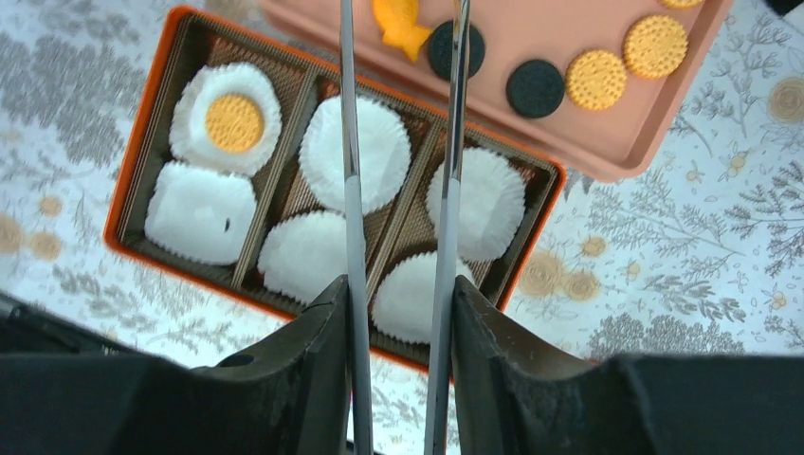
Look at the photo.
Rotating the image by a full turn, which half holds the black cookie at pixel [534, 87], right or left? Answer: right
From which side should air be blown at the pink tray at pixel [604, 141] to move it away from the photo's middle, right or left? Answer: left
